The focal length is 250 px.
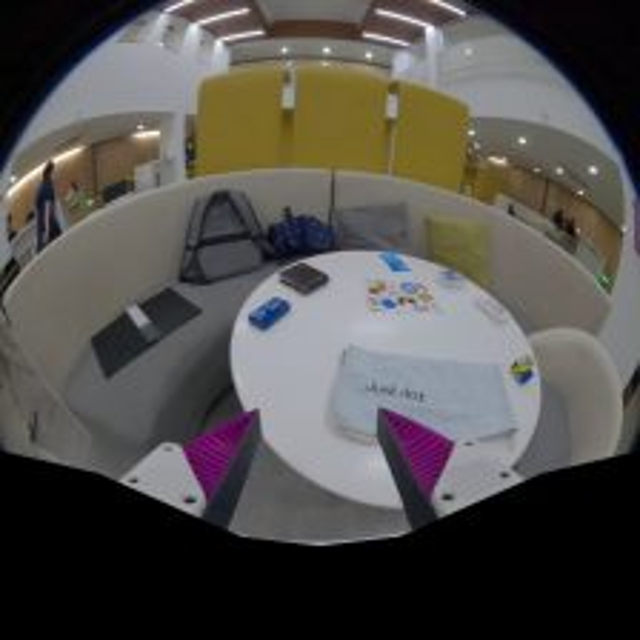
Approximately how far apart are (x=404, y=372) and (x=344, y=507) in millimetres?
744

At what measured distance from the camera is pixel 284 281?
26.98 inches

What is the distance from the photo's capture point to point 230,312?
95.6 cm

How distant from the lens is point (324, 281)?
683 mm

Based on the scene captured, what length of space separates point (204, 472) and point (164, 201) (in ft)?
4.087

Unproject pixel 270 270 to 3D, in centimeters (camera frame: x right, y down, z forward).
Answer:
(-25.3, -24.7, 122.3)

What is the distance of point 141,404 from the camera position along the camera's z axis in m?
0.585

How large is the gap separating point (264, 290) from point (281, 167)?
109.8cm

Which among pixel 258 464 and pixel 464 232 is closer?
pixel 258 464

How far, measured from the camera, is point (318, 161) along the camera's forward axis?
4.195ft

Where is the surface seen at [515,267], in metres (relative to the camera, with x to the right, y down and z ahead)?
(1.148, -0.306, 1.105)

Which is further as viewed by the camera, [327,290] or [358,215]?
[358,215]

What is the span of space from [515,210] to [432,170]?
19.140 feet

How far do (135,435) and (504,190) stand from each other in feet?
32.462

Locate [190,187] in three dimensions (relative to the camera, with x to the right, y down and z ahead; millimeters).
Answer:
(-649, -658, 991)

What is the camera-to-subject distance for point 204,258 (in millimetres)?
1086

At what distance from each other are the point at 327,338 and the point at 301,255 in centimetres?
86.0

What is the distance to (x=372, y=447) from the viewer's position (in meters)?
0.353

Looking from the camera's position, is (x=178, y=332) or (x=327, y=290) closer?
(x=327, y=290)

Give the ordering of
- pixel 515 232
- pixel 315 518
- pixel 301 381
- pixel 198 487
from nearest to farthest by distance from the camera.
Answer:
pixel 198 487 < pixel 301 381 < pixel 315 518 < pixel 515 232

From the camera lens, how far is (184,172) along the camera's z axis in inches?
189.02

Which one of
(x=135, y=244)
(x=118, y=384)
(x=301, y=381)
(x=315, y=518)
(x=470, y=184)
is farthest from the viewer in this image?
(x=470, y=184)

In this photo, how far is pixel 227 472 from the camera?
0.286ft
